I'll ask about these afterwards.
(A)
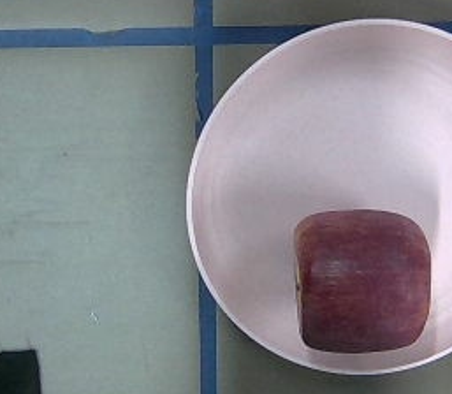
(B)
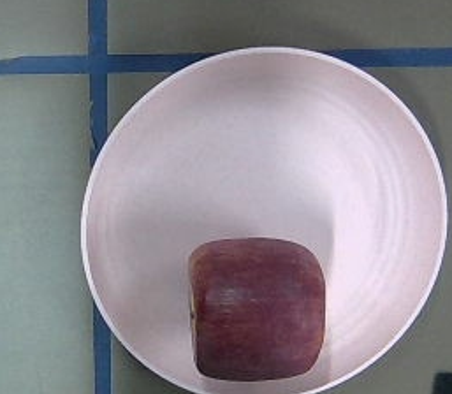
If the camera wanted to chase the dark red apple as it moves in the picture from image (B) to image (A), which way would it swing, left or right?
right
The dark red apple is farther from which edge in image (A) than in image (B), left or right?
left
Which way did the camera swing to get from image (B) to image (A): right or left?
left
